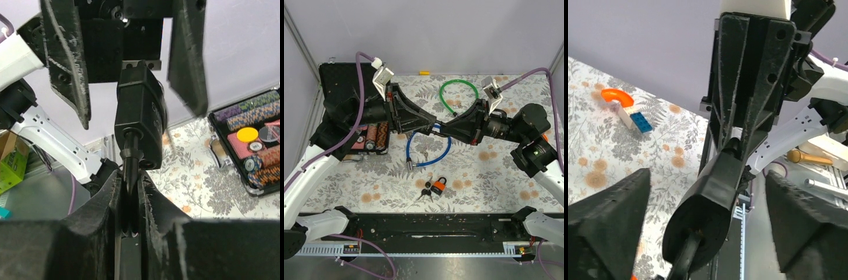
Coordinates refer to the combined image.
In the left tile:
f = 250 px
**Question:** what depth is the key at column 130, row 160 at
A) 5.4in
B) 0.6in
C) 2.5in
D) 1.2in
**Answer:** A) 5.4in

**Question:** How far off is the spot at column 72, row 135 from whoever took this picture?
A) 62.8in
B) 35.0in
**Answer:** B) 35.0in

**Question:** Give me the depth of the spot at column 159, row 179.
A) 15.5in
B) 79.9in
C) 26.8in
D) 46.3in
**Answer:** C) 26.8in

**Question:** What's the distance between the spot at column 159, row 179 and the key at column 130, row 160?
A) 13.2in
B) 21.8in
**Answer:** B) 21.8in

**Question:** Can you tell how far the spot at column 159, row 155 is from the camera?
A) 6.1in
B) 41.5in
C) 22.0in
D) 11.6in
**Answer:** A) 6.1in

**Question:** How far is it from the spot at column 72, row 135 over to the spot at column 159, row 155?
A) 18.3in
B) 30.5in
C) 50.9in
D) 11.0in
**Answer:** B) 30.5in

